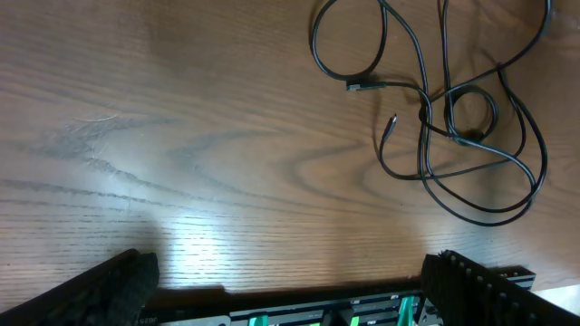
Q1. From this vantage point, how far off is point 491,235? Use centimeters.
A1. 51.5 cm

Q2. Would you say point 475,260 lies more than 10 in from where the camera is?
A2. yep

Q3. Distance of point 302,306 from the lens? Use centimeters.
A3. 37.2 cm

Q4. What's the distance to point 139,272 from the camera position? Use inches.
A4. 3.7 in

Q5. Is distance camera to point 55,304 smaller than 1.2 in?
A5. nope

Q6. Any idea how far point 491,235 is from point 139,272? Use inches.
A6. 23.2 in

